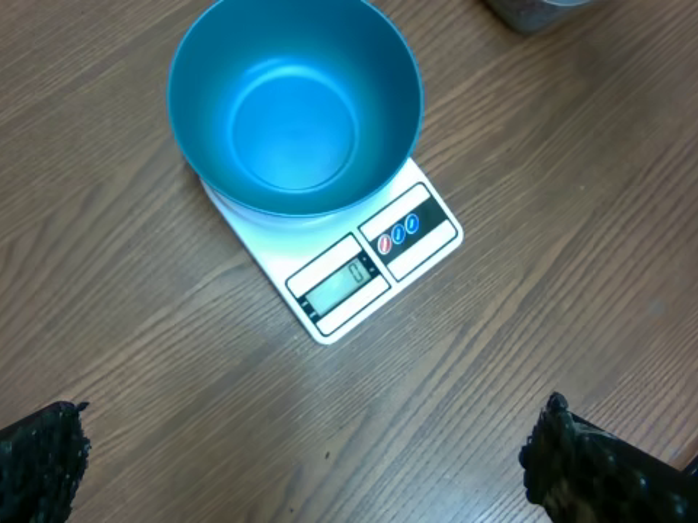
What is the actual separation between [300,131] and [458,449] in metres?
0.284

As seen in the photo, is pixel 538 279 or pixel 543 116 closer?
pixel 538 279

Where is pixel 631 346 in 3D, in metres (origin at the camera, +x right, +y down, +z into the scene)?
(0.240, 0.073, 0.417)

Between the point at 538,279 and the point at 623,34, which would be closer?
the point at 538,279

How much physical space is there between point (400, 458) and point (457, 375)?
8.0cm

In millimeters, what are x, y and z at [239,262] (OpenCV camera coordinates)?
(-91, 1, 384)

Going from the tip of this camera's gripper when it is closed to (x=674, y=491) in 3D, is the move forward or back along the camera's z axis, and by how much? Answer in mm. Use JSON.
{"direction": "back", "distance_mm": 29}

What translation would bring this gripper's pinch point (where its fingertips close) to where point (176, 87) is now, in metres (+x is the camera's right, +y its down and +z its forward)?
(-0.105, -0.148, 0.206)

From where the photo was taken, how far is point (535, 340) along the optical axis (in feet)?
1.335

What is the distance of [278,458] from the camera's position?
1.190ft

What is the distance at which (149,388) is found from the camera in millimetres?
358

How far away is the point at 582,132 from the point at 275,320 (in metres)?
0.326

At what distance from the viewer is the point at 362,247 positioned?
0.379 m

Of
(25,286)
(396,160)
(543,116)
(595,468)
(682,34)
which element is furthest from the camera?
(682,34)

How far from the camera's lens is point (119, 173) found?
1.255ft

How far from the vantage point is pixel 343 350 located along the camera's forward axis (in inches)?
15.09

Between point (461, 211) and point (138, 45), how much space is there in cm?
31.9

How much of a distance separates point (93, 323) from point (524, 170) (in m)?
0.387

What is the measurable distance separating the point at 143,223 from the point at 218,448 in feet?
0.625

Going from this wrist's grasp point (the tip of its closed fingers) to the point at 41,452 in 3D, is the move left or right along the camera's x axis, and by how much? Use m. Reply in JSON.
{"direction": "left", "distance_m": 0.046}

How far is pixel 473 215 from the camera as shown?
0.418 metres

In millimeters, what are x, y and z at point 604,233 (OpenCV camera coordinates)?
(225, -25, 432)

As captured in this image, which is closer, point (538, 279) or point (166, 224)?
point (166, 224)

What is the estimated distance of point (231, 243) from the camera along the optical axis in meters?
0.385

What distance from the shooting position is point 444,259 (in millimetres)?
408

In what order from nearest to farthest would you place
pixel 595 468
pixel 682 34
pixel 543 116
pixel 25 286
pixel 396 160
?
1. pixel 595 468
2. pixel 396 160
3. pixel 25 286
4. pixel 543 116
5. pixel 682 34

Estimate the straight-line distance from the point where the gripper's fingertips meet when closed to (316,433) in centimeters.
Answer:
29.4
